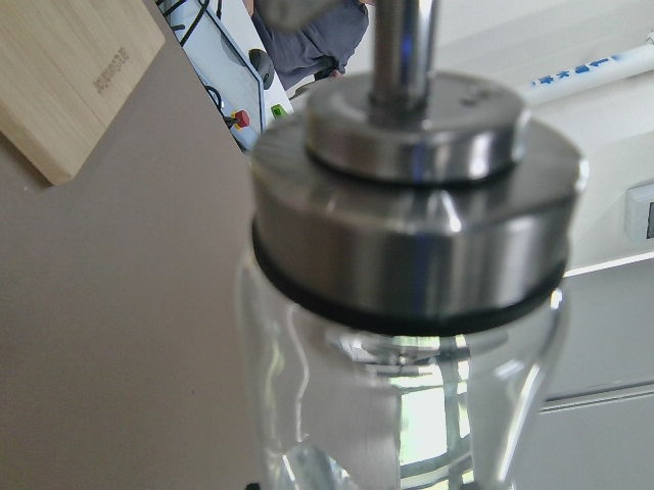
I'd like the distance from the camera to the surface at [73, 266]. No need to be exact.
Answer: 32 cm.
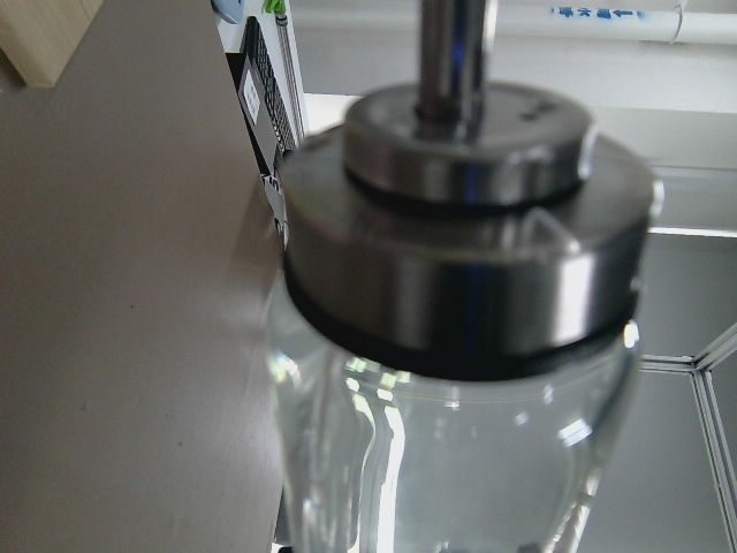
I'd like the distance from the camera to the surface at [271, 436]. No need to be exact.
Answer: 100 cm.
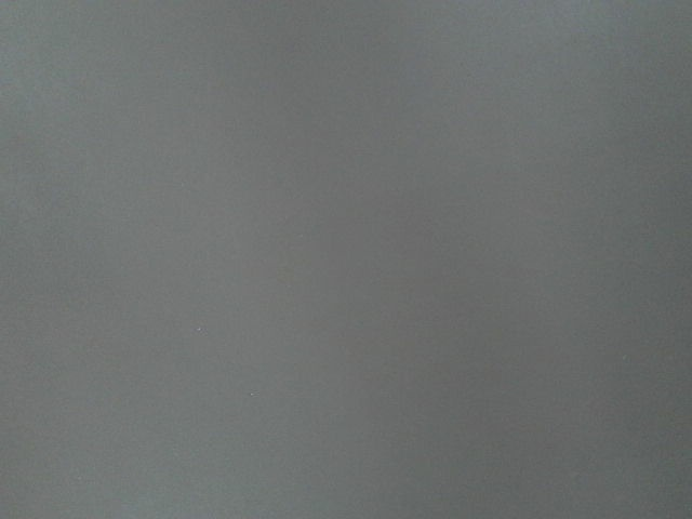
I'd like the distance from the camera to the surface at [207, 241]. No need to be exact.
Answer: 39 cm.
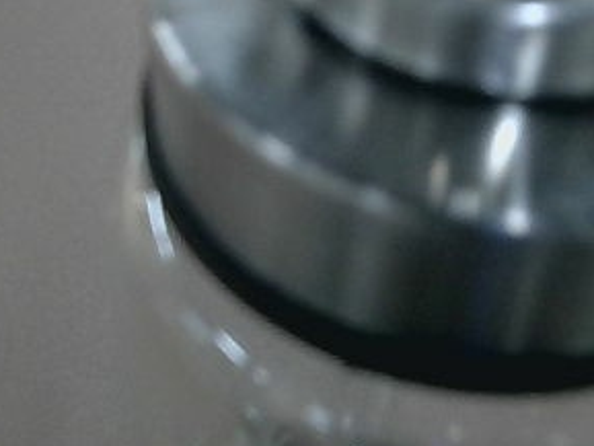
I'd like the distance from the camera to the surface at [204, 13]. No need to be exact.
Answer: 11 cm.
